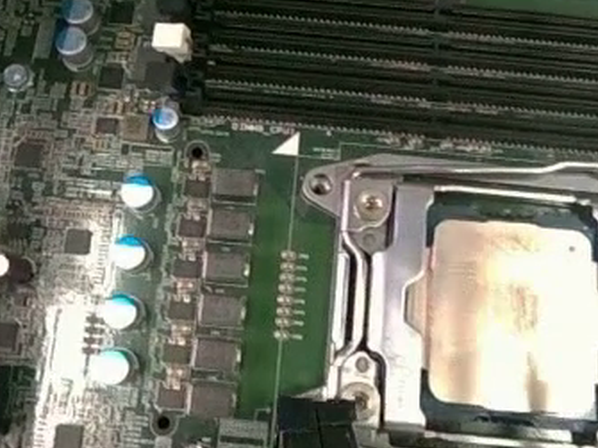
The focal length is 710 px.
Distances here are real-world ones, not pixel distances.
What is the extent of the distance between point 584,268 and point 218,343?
3.49 inches

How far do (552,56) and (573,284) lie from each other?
0.061 m

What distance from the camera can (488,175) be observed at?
18.1 centimetres

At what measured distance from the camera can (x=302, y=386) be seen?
6.75 inches

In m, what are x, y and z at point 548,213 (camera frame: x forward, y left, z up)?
(0.180, -0.062, 0.003)

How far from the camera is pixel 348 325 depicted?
0.563 ft

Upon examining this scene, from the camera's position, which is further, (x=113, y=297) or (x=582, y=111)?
(x=582, y=111)

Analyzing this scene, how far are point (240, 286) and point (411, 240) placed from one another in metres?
0.043

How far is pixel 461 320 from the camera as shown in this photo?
169 mm

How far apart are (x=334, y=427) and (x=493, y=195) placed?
0.237ft

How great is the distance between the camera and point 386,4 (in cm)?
18.8

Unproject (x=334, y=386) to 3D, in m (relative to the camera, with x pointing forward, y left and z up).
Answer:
(0.169, -0.008, -0.037)

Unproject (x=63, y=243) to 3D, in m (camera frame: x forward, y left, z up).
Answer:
(0.174, 0.058, -0.005)

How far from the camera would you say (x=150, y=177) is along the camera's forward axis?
7.03 inches

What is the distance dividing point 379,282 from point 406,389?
0.082ft

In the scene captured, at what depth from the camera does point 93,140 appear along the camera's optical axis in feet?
0.589

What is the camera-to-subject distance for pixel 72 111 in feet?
0.593

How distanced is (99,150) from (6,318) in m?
0.047

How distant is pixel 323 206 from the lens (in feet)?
0.585
